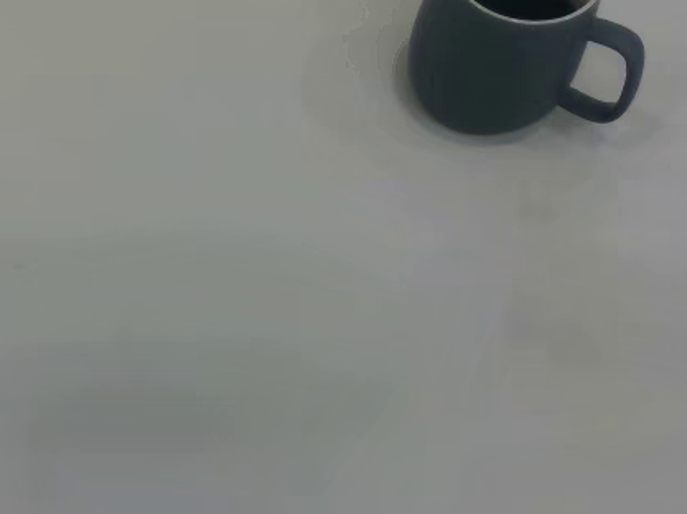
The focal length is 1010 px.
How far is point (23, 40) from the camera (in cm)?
61.1
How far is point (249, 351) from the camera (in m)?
0.52
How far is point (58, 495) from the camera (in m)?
0.49
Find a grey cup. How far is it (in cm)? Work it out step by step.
Pixel: (511, 51)
Edges: (407, 52), (644, 52)
Size in pixels = 644 - 407 = 237 px
Actual size ≈ 12.5 cm
Distance = focal length × actual size / size in pixels = 1010 × 12.5 / 237 = 53.3 cm
